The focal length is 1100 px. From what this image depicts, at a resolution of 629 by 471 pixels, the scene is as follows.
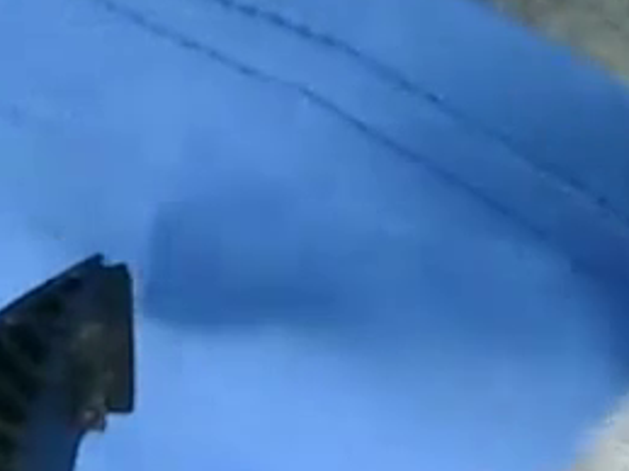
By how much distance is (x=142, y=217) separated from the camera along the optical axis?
14.3 centimetres

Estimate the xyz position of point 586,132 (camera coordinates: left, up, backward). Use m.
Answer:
(-0.032, 0.012, -0.134)

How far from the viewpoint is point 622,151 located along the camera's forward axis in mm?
135

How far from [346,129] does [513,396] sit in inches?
1.77

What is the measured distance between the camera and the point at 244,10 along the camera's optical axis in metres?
0.13

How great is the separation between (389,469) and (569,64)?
0.06 meters

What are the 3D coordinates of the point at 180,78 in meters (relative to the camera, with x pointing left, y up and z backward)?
(0.016, 0.019, -0.135)

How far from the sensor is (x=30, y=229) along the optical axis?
142 millimetres

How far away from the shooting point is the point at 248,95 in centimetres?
13.5

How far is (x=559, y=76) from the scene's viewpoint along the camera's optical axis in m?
0.13

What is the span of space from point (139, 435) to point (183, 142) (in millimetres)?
46

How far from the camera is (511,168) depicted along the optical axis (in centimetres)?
13.7

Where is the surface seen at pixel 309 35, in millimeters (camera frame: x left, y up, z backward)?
(1, 24, -134)

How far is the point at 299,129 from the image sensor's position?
13.7 centimetres

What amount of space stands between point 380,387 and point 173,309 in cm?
3.0

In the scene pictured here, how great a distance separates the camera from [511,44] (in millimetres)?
133
